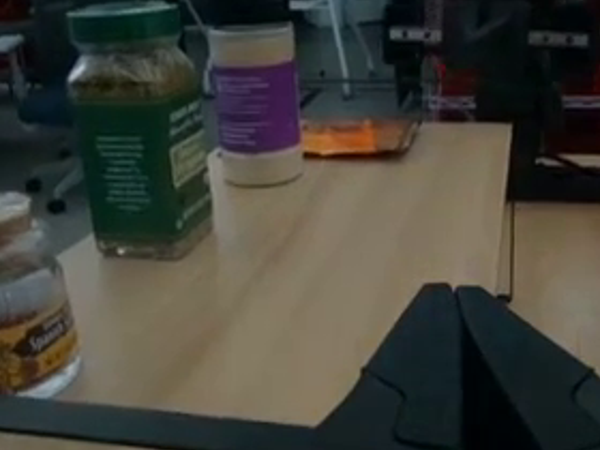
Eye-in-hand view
<question>width check, the green jar vs 32 mm: is it wider
[a] Yes
[b] No</question>
<answer>a</answer>
<question>Longest visible extent of the green jar?
[a] 198 mm
[b] 341 mm
[c] 586 mm
[d] 115 mm</question>
<answer>d</answer>
